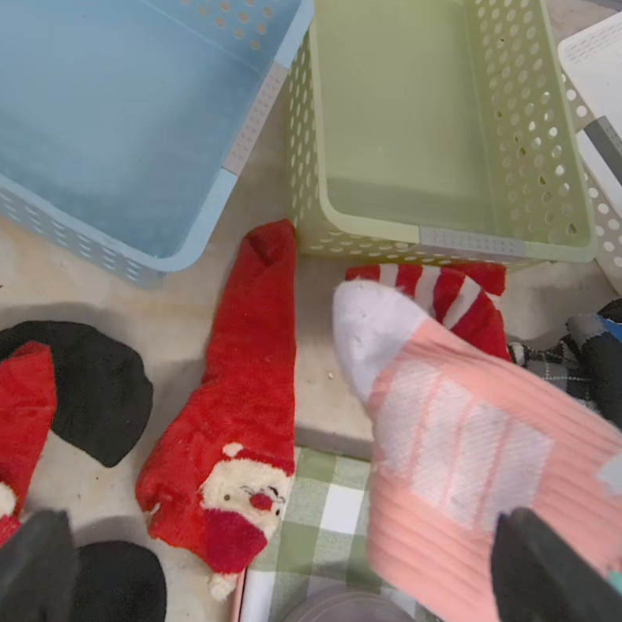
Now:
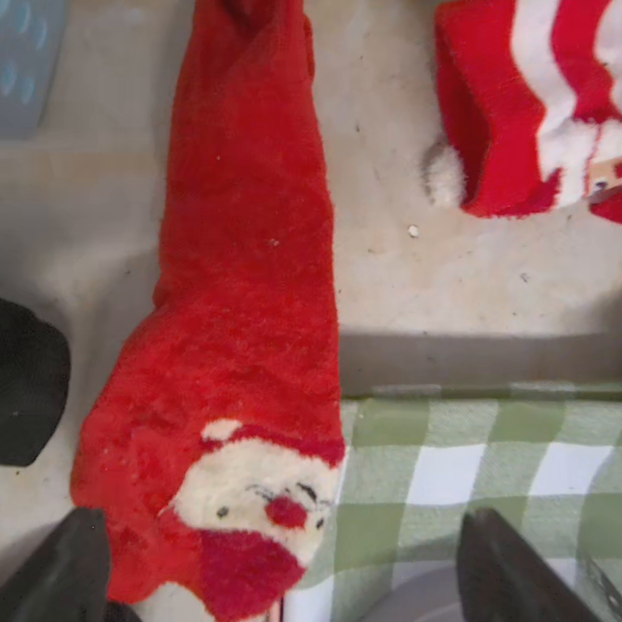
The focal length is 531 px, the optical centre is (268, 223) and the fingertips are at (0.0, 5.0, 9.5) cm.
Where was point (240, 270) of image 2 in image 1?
[249, 371]
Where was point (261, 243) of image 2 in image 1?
[260, 359]
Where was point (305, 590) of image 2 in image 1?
[260, 571]
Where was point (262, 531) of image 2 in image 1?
[245, 515]
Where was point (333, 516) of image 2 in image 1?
[280, 525]
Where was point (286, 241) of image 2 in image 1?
[272, 360]
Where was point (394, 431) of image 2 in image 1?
[316, 472]
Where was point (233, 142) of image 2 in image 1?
[253, 310]
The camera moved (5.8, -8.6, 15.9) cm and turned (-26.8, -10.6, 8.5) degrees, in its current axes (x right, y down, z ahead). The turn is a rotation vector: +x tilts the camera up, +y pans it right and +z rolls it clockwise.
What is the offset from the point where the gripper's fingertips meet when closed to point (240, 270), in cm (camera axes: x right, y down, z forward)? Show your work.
Match in image 1: (249, 371)
Lens distortion: small, but non-square pixels can throw off triangulation
Depth by eye ≈ 14.8 cm
Right of the camera = (x - centre x) * depth / focal length = (240 - 268) * 14.8 / 531 = -0.8 cm
Down from the camera = (y - centre y) * depth / focal length = (270 - 223) * 14.8 / 531 = 1.3 cm
From the fingertips = (right, down, depth) - fingertips = (-0.8, 1.3, 14.8) - (0.0, 5.0, 9.5) = (-0.8, -3.7, 5.3) cm
Would the fingertips close on that exact spot? no
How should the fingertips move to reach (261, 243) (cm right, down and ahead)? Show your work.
Match in image 1: (260, 359)
Lens distortion: small, but non-square pixels can throw off triangulation
Depth by eye ≈ 14.9 cm
Right of the camera = (x - centre x) * depth / focal length = (261 - 268) * 14.9 / 531 = -0.2 cm
Down from the camera = (y - centre y) * depth / focal length = (243 - 223) * 14.9 / 531 = 0.6 cm
From the fingertips = (right, down, depth) - fingertips = (-0.2, 0.6, 14.9) - (0.0, 5.0, 9.5) = (-0.2, -4.4, 5.4) cm
Would the fingertips close on that exact spot? no
